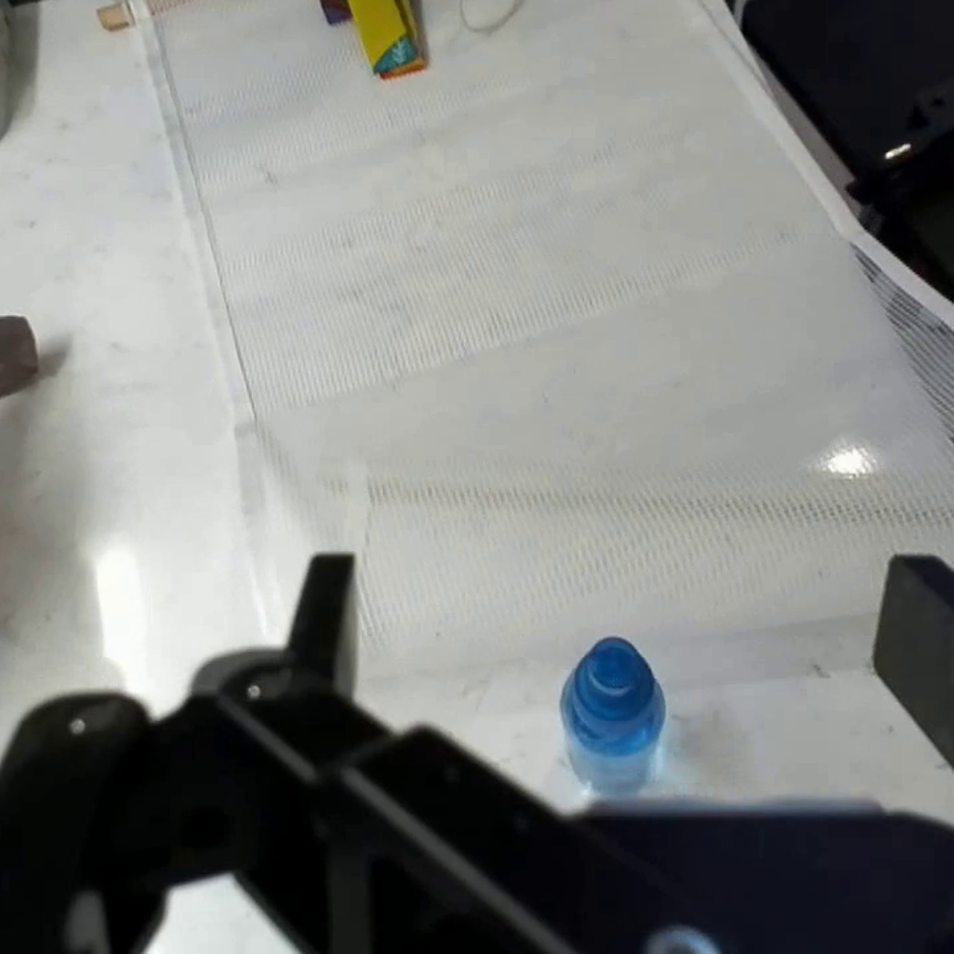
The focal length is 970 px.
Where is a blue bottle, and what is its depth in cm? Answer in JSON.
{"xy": [611, 693], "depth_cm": 27.3}
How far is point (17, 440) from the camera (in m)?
0.46
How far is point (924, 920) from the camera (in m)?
0.08
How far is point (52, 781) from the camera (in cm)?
9.7
